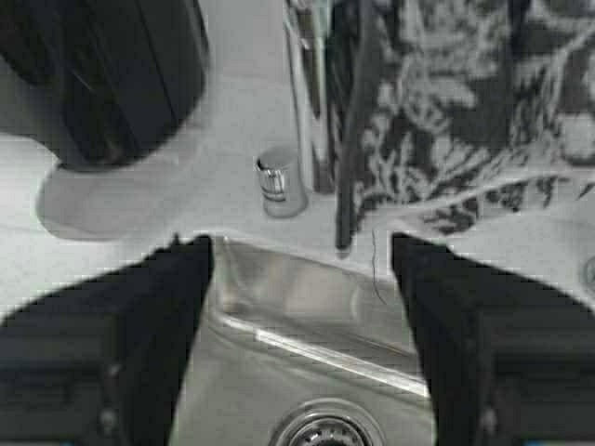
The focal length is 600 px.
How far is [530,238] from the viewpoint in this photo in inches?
17.61

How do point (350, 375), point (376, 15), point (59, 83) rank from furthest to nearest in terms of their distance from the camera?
point (350, 375) → point (59, 83) → point (376, 15)

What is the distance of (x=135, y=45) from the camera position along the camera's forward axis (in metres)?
0.422

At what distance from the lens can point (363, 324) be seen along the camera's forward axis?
425mm

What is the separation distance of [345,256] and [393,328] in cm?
7.6

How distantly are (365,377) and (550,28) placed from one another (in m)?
0.317

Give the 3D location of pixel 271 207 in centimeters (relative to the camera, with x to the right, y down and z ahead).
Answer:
(-4.1, -0.2, 50.1)

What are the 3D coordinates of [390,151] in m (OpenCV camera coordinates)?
(0.030, -0.024, 0.251)

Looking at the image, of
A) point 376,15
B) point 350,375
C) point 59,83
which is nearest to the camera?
point 376,15

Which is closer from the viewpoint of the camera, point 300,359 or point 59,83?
point 59,83

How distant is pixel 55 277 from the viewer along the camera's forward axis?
487 mm

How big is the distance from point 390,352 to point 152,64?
0.899 feet

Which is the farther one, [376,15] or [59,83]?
[59,83]

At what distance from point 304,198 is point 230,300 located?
0.353 ft

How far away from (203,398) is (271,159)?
221 millimetres

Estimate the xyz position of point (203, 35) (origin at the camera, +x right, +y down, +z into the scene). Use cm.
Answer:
(-9.2, -13.8, 47.1)

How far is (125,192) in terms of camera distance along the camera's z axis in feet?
1.812

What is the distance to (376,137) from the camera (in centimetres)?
24.3

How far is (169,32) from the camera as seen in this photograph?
1.488 feet

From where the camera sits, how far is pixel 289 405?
50.7 cm

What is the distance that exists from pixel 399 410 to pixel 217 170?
0.859ft

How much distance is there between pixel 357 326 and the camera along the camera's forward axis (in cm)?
42.6
